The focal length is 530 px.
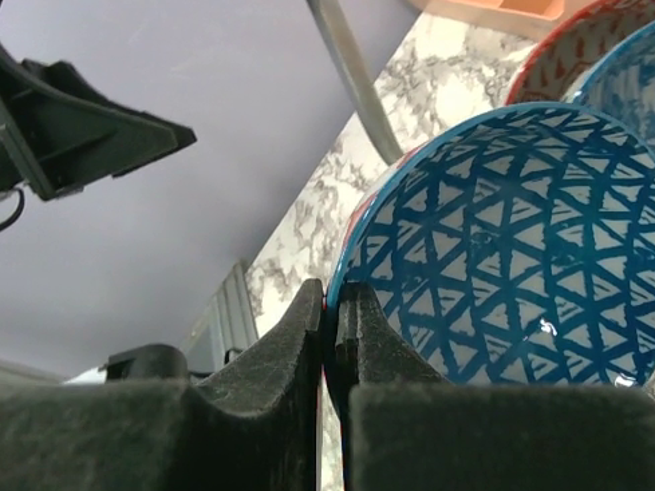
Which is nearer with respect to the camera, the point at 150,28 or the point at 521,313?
the point at 521,313

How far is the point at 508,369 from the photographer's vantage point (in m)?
0.182

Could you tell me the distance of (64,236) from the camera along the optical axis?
2.368 feet

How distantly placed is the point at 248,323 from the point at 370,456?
66.3 centimetres

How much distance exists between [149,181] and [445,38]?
41.9cm

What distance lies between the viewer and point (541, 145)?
0.162 metres

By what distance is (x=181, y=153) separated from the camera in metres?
0.702

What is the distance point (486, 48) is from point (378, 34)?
0.225 meters

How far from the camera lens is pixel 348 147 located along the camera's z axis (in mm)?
655

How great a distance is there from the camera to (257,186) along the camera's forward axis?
751mm

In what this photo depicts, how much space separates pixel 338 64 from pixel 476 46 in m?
0.336

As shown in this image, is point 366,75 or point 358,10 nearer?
point 366,75

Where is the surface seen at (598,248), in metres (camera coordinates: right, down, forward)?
(0.095, 0.001, 0.180)

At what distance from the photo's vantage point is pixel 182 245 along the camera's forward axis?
770 millimetres

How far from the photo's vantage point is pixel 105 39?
615 mm

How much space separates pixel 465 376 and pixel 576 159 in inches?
3.20

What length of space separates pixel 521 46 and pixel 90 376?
19.67 inches

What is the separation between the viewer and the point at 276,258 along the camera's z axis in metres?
0.700

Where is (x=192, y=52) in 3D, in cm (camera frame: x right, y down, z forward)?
(-16.5, -23.6, 64.4)

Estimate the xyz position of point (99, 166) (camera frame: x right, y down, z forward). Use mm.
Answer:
(-144, -51, 342)

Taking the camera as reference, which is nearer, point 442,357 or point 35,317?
point 442,357

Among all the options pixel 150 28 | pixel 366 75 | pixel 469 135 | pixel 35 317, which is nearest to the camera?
pixel 469 135

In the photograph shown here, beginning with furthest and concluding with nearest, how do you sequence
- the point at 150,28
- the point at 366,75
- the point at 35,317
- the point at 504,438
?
the point at 35,317
the point at 150,28
the point at 366,75
the point at 504,438
